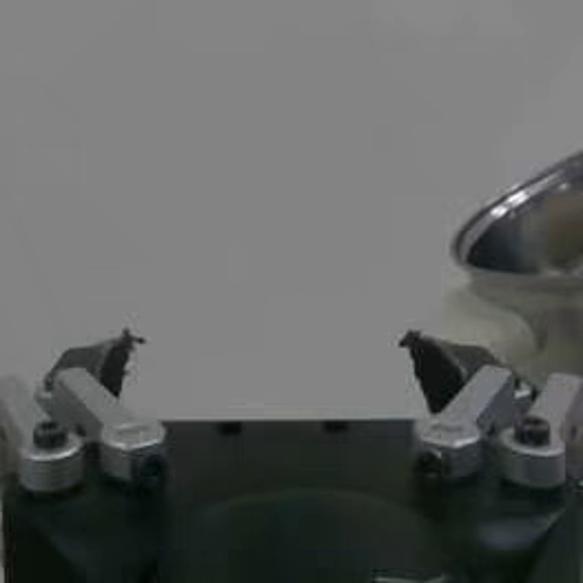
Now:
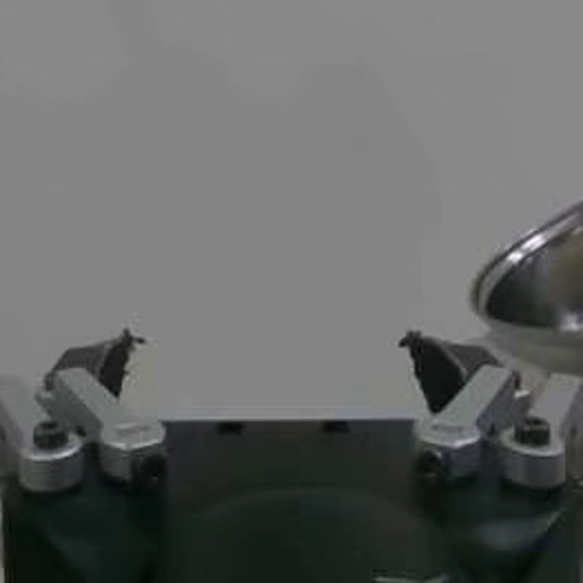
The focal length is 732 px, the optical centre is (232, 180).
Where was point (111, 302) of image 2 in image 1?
[90, 263]
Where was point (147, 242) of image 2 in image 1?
[126, 202]
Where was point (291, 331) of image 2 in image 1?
[271, 292]
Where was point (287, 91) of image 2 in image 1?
[269, 51]
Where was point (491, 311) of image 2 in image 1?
[472, 261]
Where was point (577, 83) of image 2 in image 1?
[561, 45]
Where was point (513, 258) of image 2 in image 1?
[496, 212]
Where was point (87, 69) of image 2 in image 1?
[66, 26]
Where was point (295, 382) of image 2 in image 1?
[275, 343]
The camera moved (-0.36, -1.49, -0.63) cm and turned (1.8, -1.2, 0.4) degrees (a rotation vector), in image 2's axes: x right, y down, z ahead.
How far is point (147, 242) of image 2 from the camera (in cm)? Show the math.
Same point in image 1: (126, 202)
Lens distortion: small
Without the rotation = (126, 202) rotated by (-1.8, 1.2, -0.4) degrees = (142, 226)
Disparity in y = 226 - 242 = -16 px
Pixels from centre = 226 - 180 = 46 px
Depth = (focal length * move down - pixels from centre * move ahead) / disparity = (732 * (-1.49) - 46 * (-0.63)) / (-16) = (-1090.68 - (-28.98)) / (-16) = -1061.7 / (-16) = 66.4 cm
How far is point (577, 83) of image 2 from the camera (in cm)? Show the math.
Same point in image 1: (561, 45)
Lens distortion: small
Without the rotation = (561, 45) rotated by (-1.8, 1.2, -0.4) degrees = (577, 65)
Disparity in y = 65 - 83 = -18 px
Pixels from centre = 65 - 180 = -115 px
Depth = (focal length * move down - pixels from centre * move ahead) / disparity = (732 * (-1.49) - (-115) * (-0.63)) / (-18) = (-1090.68 - 72.45) / (-18) = -1163.13 / (-18) = 64.6 cm
